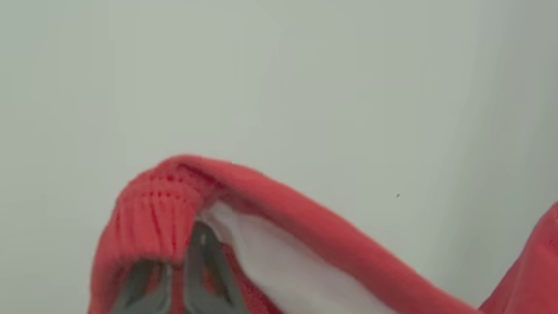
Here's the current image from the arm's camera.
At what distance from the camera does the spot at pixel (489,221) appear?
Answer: 769 mm
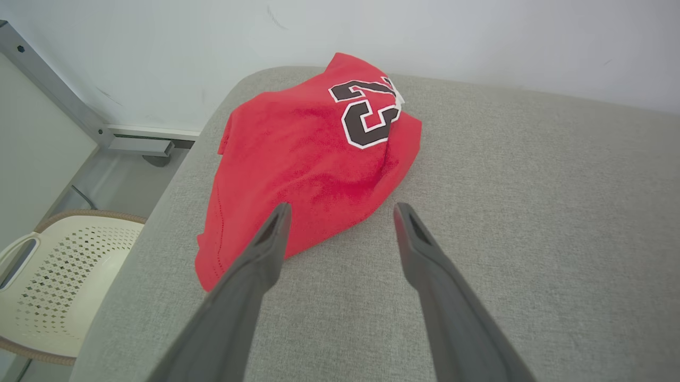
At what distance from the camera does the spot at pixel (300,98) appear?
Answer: 236 mm
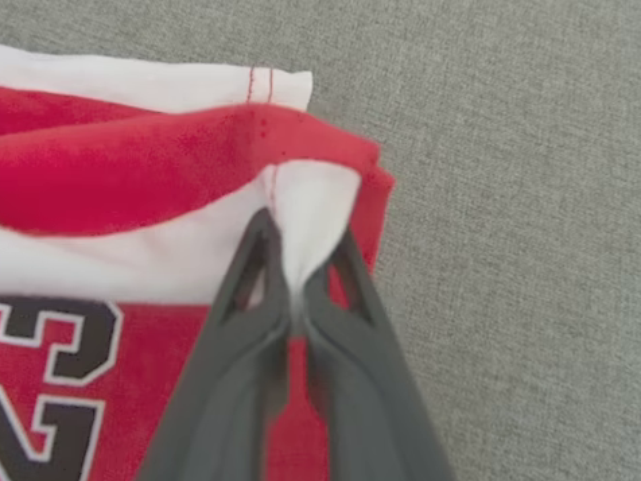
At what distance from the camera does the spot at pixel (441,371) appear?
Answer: 172 mm
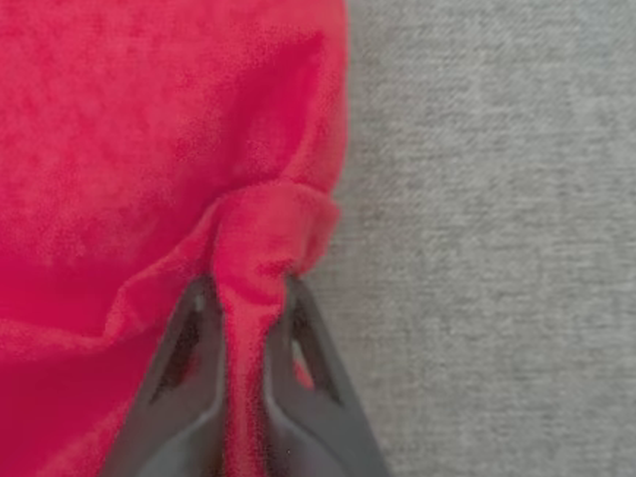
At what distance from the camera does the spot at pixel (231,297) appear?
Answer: 94 mm
